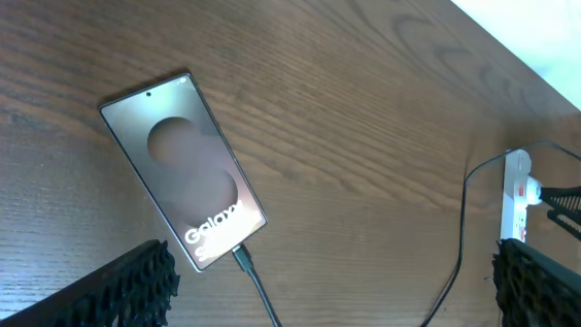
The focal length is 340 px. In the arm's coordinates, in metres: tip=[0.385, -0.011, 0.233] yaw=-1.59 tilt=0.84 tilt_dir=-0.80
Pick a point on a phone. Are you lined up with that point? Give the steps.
Phone: pixel (184, 180)
Going straight down, the gripper lands at: (155, 201)
Offset right in the image ≈ 0.023 m
Offset up in the image ≈ 0.018 m
Image right, in the arm's axes = (cos(yaw), sin(yaw)) = (cos(-1.59), sin(-1.59)) = (-0.019, -1.000)
Image up, in the arm's axes = (-sin(yaw), cos(yaw)) = (1.000, -0.019)
Move = offset right × image right + offset up × image up = 0.023 × (-0.019, -1.000) + 0.018 × (1.000, -0.019) = (0.018, -0.023) m
Target = tip + move = (0.385, -0.011) + (0.018, -0.023) = (0.403, -0.034) m
Distance to move = √(0.018² + (-0.023)²) = 0.029 m
Lined up (within 0.02 m)? 0.029 ≥ 0.02, so no
